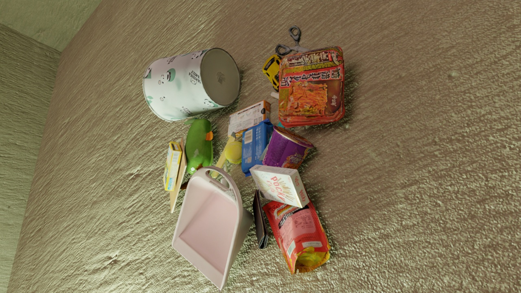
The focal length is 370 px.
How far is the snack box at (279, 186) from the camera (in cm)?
87.0
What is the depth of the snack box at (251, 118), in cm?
111.8
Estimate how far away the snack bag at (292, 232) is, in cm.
85.2
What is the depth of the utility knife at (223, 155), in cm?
111.5
